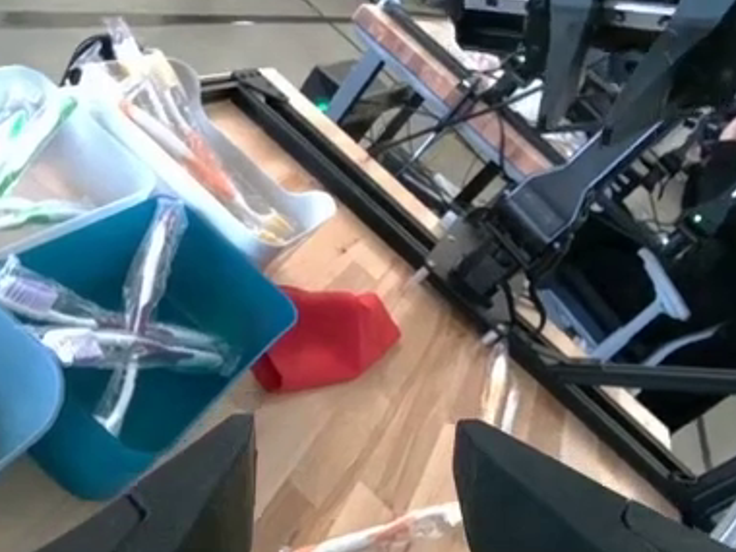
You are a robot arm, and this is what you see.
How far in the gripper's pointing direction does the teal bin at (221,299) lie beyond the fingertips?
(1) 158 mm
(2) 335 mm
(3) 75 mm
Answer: 2
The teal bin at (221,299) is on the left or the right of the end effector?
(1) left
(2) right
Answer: 1
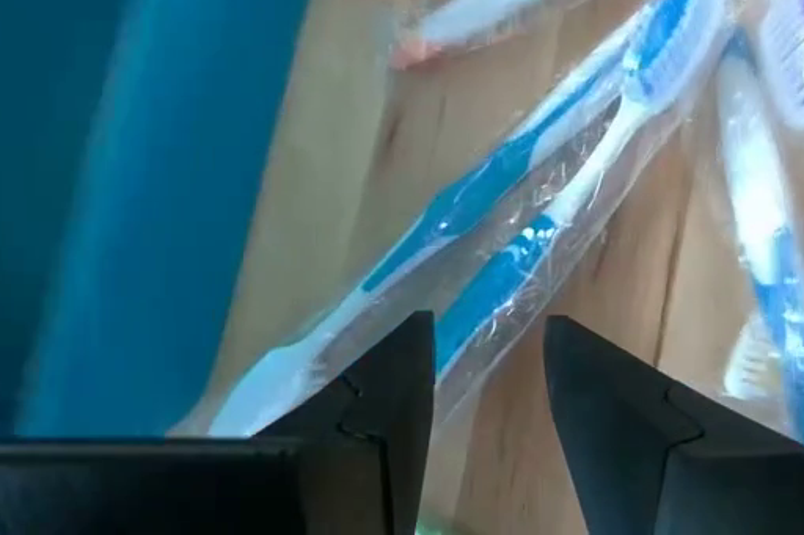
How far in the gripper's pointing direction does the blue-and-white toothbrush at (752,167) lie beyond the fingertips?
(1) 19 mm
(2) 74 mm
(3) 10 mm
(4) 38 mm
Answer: 4
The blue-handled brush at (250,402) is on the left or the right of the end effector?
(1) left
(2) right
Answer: 1
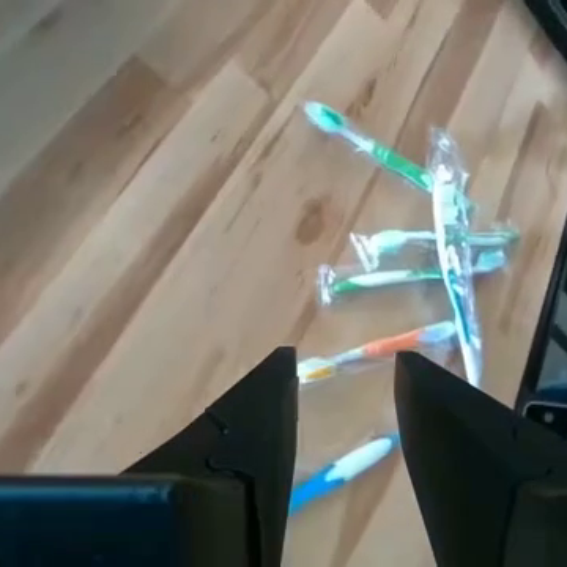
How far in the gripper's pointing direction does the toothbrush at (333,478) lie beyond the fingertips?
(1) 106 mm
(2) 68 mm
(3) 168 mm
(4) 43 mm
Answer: 3
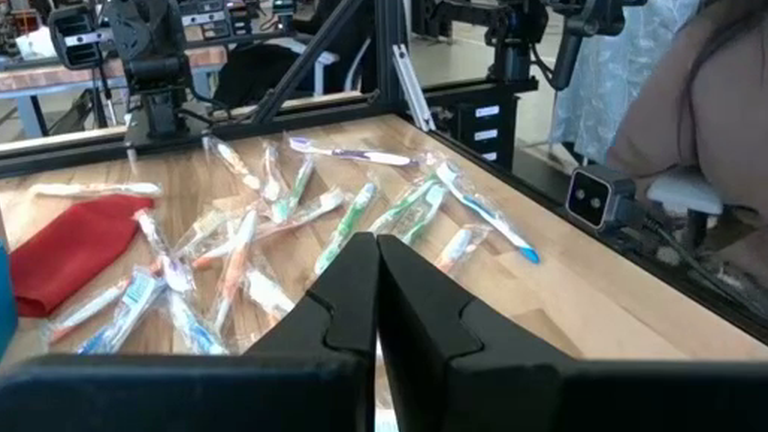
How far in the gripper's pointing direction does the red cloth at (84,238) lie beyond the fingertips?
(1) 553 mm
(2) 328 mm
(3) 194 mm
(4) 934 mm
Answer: 2
